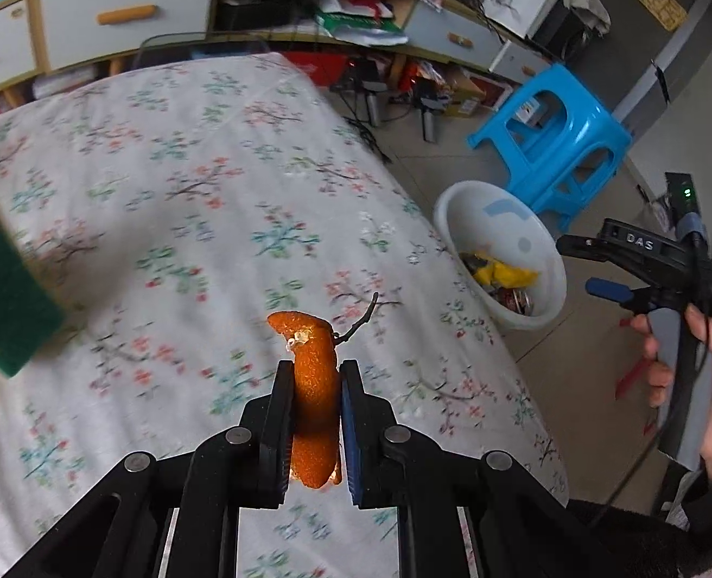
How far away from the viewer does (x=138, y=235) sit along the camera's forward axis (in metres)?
0.177

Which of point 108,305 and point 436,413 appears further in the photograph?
point 436,413

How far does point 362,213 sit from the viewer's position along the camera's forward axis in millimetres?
250

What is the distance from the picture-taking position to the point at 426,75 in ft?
2.864

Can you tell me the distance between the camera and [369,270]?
0.748ft

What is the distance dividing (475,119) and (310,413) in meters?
1.329

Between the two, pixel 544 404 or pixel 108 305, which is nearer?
pixel 108 305

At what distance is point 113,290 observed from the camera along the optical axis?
15.7 centimetres

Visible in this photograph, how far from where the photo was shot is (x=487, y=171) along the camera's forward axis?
94.5cm

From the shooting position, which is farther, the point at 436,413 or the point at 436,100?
the point at 436,100

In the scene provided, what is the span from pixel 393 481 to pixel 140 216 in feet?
0.696

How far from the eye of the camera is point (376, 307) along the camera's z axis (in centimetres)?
21.7

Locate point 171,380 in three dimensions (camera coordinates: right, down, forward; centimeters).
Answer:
(-9.7, 5.0, 15.1)

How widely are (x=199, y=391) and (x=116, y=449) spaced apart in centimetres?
5.9

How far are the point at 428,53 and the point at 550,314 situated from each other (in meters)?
0.911

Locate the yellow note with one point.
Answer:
(661,6)

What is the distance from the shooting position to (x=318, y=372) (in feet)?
0.330

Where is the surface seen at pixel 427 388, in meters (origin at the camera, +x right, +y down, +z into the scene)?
(0.047, 0.064, 0.203)
